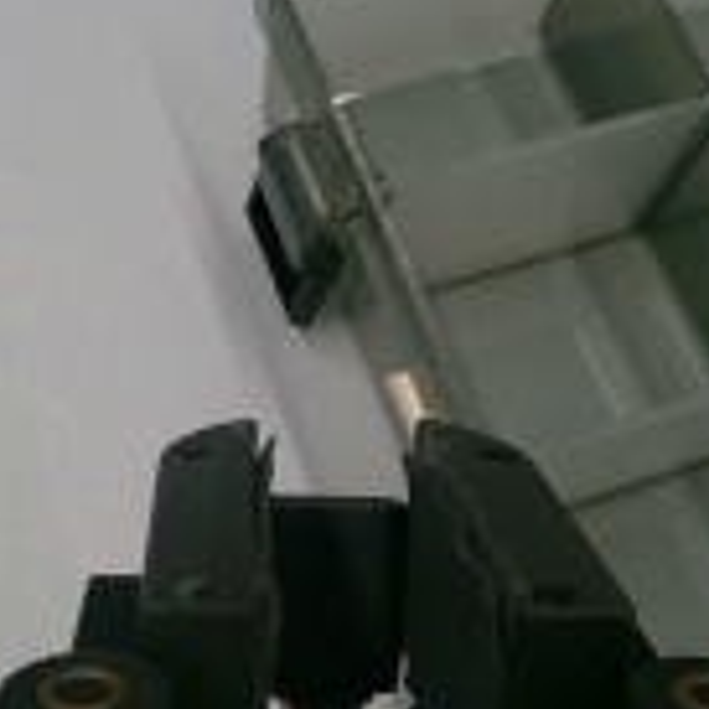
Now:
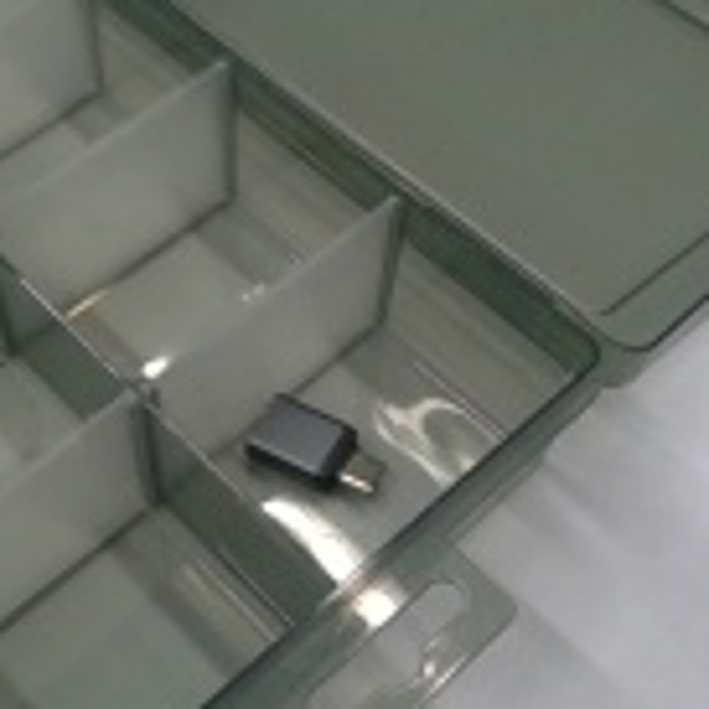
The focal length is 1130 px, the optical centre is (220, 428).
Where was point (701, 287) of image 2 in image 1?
out of view
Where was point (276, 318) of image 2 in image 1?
out of view
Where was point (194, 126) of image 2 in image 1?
out of view
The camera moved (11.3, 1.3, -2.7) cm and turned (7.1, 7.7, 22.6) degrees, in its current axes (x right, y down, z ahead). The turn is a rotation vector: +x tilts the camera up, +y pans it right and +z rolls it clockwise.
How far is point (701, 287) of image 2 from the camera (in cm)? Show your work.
Same point in image 1: out of view, so can't triangulate
Depth by eye ≈ 23.5 cm
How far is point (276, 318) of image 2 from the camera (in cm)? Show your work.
Same point in image 1: out of view, so can't triangulate
Depth by eye ≈ 20.8 cm
